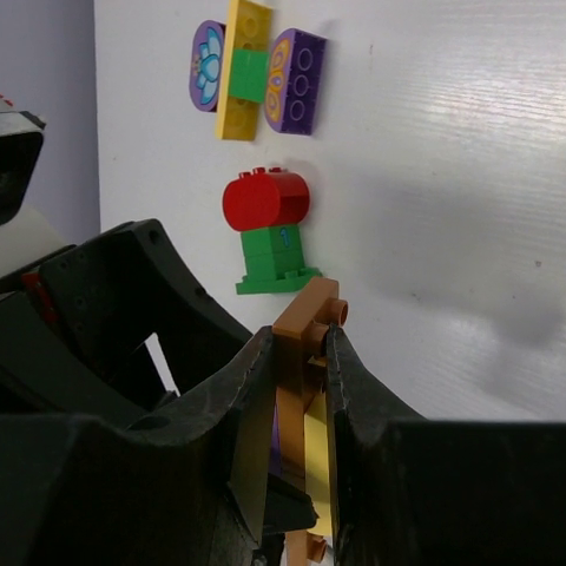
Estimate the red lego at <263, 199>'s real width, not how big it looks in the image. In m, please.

0.042 meters

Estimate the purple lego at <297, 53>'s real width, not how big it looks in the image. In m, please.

0.035 meters

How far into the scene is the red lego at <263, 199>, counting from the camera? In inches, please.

12.8 inches

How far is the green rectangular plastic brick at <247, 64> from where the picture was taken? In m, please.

0.314 meters

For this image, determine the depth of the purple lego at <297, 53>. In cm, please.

29.1 centimeters

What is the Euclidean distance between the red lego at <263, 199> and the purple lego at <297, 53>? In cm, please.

9.7 centimeters

